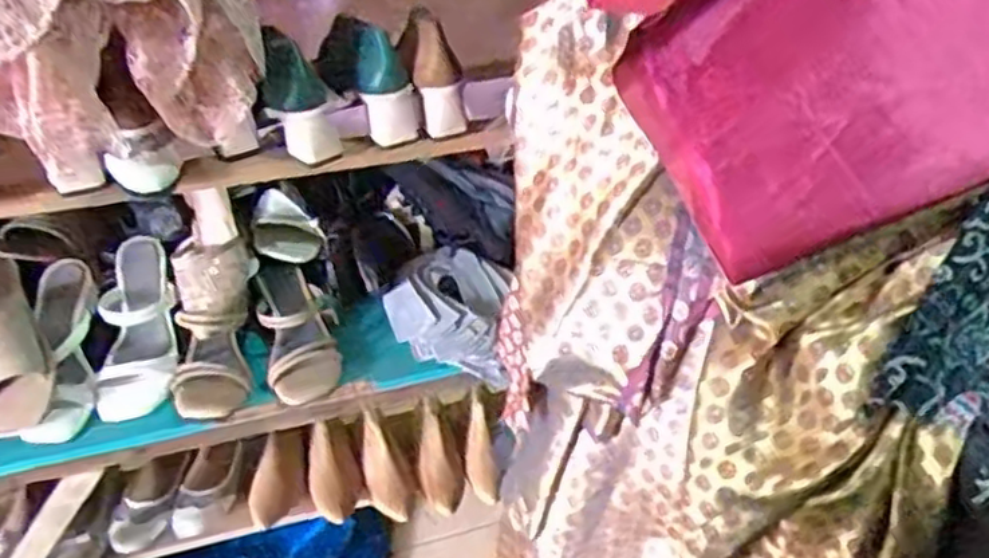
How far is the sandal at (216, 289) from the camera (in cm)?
103.2
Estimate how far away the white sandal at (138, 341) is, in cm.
102.6
